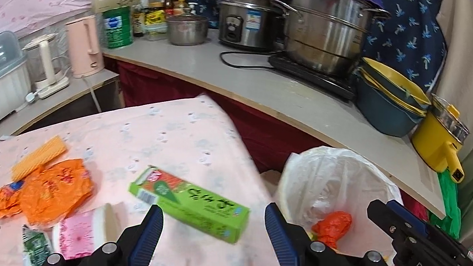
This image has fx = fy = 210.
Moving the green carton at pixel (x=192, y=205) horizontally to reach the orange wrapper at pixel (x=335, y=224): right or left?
right
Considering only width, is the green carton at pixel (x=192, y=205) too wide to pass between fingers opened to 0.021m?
Yep.
